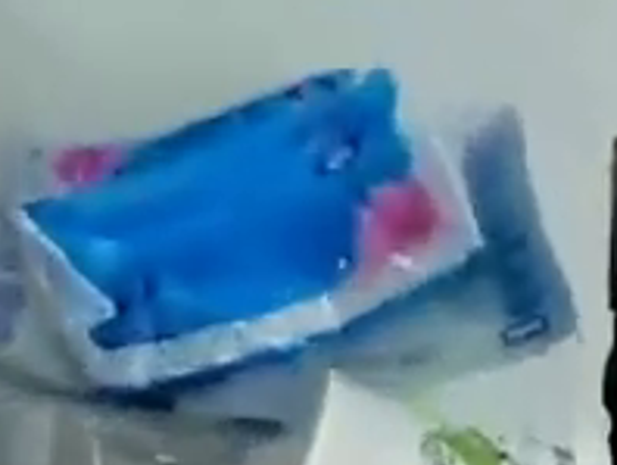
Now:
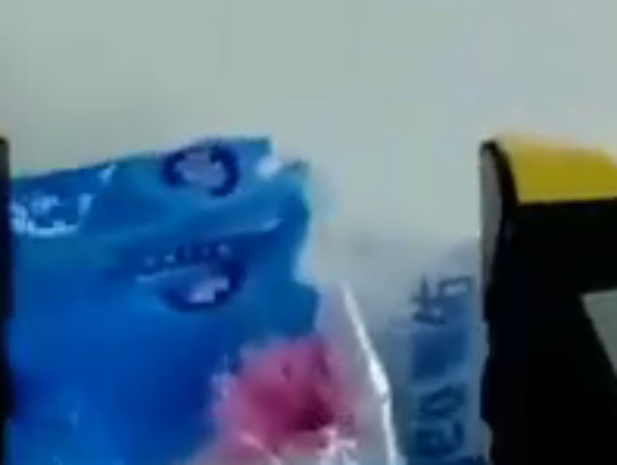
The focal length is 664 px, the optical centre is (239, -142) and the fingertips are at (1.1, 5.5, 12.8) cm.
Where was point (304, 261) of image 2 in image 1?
[400, 122]
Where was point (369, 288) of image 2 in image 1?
[446, 135]
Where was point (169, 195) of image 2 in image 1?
[298, 104]
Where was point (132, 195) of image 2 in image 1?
[269, 115]
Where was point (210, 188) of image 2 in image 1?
[324, 96]
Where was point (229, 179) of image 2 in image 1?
[332, 91]
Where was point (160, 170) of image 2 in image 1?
[283, 95]
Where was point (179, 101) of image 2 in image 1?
[249, 64]
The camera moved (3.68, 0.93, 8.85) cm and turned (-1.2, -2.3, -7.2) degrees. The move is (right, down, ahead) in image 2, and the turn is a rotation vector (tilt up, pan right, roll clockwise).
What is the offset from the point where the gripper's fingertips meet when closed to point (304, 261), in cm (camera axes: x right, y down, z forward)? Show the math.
Match in image 1: (400, 122)
Lens distortion: too large to triangulate
Depth ≈ 11.6 cm
Right of the camera ≈ 1.3 cm
Down from the camera ≈ 8.1 cm
From the fingertips = (right, down, depth) - fingertips = (1.3, 8.1, 11.6) - (1.1, 5.5, 12.8) = (0.2, 2.6, -1.2) cm
Between the fingers? no
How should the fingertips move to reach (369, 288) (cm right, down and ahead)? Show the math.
Match in image 1: (446, 135)
Lens distortion: too large to triangulate
Depth ≈ 13.6 cm
Right of the camera ≈ 3.2 cm
Down from the camera ≈ 10.6 cm
From the fingertips = (right, down, depth) - fingertips = (3.2, 10.6, 13.6) - (1.1, 5.5, 12.8) = (2.1, 5.1, 0.8) cm
Between the fingers? no
